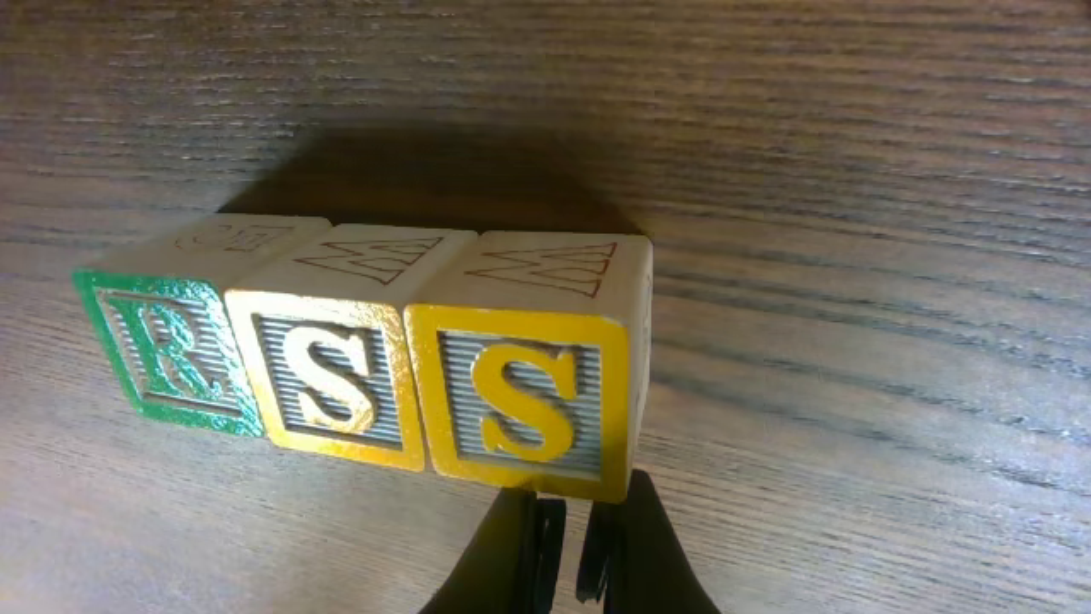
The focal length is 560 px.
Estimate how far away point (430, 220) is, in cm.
10.3
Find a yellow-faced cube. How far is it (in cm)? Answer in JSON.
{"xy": [529, 321], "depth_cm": 7.1}
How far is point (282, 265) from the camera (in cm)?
8.8
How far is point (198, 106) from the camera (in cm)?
10.5
